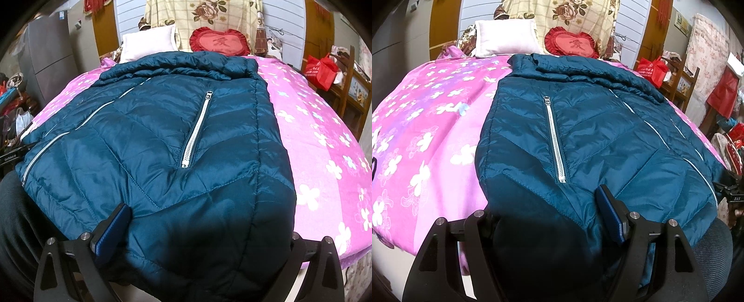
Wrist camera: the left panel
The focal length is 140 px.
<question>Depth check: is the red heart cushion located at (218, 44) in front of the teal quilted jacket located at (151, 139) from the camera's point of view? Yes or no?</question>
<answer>no</answer>
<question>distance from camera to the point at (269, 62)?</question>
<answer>25.1 inches</answer>
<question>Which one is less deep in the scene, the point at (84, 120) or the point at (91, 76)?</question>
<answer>the point at (84, 120)</answer>
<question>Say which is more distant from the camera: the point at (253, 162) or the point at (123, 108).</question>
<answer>the point at (123, 108)</answer>
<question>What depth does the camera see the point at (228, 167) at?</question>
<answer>4.4 inches</answer>
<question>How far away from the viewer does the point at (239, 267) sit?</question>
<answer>2.4 inches</answer>
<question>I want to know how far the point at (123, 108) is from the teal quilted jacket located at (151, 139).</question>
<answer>3.9 inches</answer>
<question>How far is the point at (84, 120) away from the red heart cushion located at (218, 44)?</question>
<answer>42.8 inches</answer>
